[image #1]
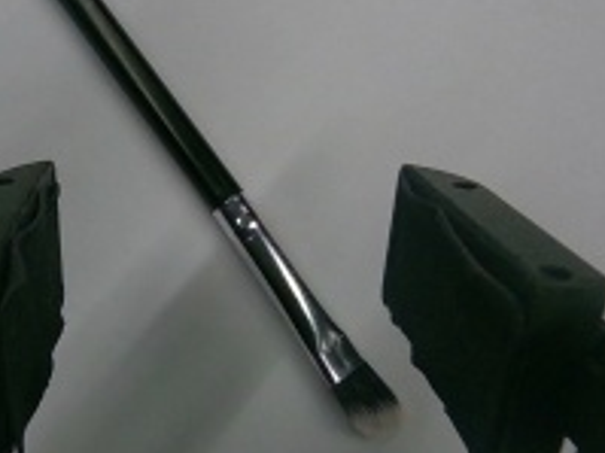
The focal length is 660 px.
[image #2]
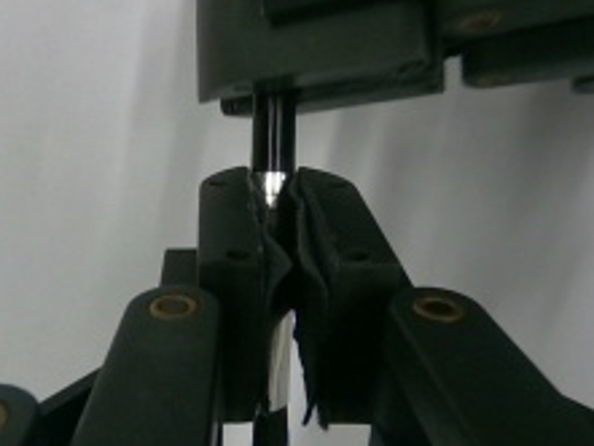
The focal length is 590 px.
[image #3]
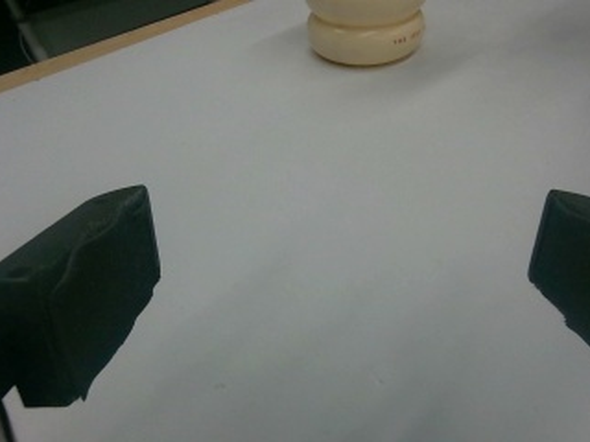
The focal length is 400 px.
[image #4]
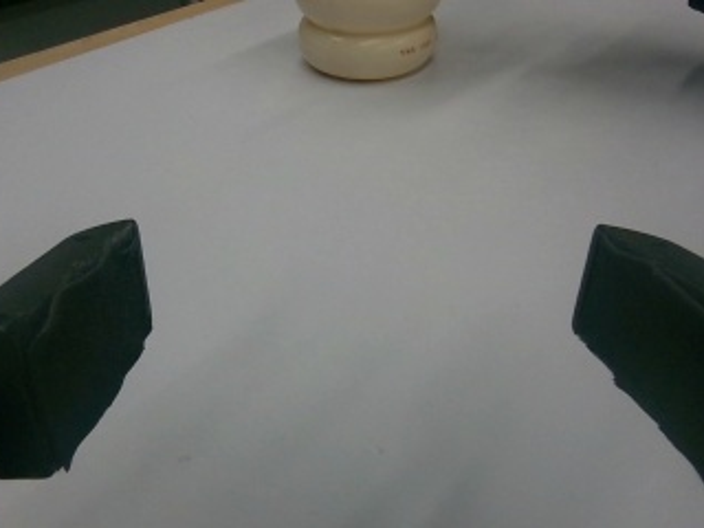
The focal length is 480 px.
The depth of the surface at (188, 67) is 0.37 metres.
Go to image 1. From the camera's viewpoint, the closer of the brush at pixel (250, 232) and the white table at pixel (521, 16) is the brush.
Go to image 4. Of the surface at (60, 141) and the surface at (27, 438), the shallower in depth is the surface at (27, 438).
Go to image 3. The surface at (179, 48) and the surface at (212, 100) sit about 0.12 metres from each other.
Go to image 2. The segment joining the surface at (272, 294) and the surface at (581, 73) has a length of 0.06 metres.
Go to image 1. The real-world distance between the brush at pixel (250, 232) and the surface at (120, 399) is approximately 0.04 metres.
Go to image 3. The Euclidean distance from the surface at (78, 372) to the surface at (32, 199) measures 0.23 metres.
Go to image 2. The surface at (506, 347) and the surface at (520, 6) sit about 0.04 metres from each other.
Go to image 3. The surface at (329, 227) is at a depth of 0.21 metres.
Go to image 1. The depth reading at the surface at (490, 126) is 0.15 metres.
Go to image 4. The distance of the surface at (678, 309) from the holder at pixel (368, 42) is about 0.30 metres.
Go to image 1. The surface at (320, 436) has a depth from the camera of 0.13 metres.
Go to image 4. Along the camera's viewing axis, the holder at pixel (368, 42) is 0.32 metres out.
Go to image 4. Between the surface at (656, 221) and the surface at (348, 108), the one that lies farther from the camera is the surface at (348, 108).
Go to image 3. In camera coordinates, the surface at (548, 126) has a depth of 0.26 metres.
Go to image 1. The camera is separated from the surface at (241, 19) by 0.14 metres.
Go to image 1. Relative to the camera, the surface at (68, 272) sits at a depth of 0.12 metres.
